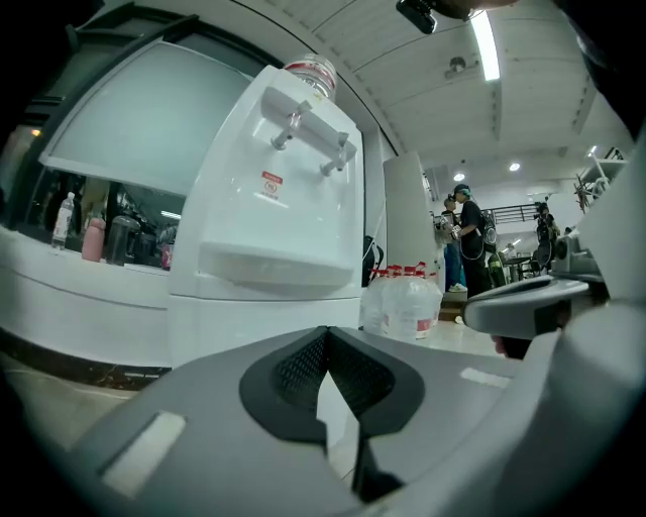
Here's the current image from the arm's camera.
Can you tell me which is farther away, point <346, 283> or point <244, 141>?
point <346, 283>
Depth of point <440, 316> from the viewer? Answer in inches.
59.7
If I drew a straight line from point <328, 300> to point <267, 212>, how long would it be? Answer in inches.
6.4
